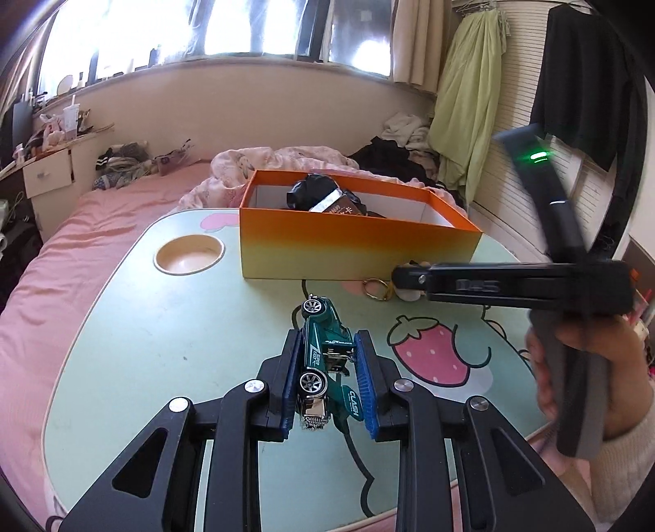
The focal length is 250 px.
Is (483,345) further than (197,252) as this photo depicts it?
No

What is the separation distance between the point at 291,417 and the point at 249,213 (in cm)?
15.3

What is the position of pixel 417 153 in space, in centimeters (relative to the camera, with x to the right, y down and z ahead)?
(49.6, -65.8, 119.4)

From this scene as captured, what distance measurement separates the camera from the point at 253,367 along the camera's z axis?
0.495 feet

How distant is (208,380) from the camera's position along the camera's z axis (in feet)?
0.448

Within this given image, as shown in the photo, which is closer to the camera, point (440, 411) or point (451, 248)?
point (440, 411)

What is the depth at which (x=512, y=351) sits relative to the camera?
7.34 inches

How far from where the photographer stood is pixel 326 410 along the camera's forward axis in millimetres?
85

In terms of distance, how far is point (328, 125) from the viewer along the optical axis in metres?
1.187

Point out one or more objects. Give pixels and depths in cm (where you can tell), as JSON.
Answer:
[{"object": "metal ring", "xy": [374, 288]}, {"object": "green lap table", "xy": [163, 348], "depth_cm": 14.6}, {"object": "green toy car", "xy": [325, 360]}, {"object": "orange box", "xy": [356, 246], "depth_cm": 21.4}]

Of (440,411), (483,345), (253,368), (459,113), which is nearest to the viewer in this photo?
(440,411)

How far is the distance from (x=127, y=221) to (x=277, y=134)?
869mm

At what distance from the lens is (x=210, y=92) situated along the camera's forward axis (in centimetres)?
91.8

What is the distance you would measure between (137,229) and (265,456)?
0.769m

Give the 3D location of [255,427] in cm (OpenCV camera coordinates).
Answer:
(-2.1, 4.5, 6.3)

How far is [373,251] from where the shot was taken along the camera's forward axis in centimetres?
21.9

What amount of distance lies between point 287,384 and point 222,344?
101 millimetres

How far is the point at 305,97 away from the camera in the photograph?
106.8cm
